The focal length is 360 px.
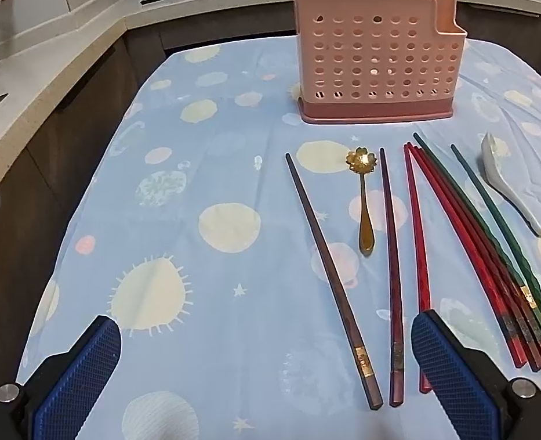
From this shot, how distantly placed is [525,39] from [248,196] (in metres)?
1.089

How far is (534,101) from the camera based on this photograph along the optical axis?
1.280 ft

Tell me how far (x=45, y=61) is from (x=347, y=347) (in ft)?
2.409

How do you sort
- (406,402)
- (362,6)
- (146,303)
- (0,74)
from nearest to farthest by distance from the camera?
(406,402)
(146,303)
(362,6)
(0,74)

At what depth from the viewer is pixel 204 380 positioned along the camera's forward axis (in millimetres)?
200

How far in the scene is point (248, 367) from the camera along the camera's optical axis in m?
0.205

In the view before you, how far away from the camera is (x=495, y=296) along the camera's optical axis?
21.0 centimetres

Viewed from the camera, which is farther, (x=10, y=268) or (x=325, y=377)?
(x=10, y=268)

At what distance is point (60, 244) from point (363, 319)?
480mm

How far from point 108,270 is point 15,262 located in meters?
0.238

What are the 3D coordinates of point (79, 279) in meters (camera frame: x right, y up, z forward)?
(-0.155, -0.049, 0.259)

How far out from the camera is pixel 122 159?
365mm

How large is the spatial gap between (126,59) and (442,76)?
757 millimetres

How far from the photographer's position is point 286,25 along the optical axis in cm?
79.3

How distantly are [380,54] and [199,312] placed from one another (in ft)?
0.940

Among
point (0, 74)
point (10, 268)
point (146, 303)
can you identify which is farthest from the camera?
point (0, 74)

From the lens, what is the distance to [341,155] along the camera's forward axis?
0.333 metres

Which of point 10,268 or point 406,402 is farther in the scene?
point 10,268

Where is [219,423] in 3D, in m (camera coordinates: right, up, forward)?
(-0.029, -0.117, 0.181)

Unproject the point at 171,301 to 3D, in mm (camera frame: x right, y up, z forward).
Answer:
(-69, -58, 240)

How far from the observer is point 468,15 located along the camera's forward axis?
75.7 cm

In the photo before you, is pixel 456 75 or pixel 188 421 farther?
pixel 456 75

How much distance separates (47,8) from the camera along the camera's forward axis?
67.3cm
